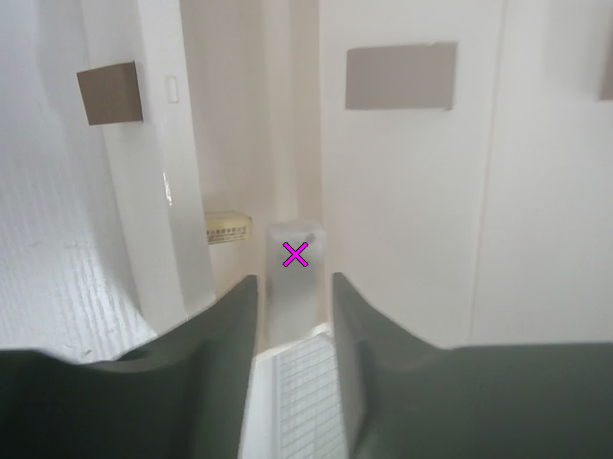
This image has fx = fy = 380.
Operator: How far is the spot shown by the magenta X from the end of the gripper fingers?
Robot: 1.4 centimetres
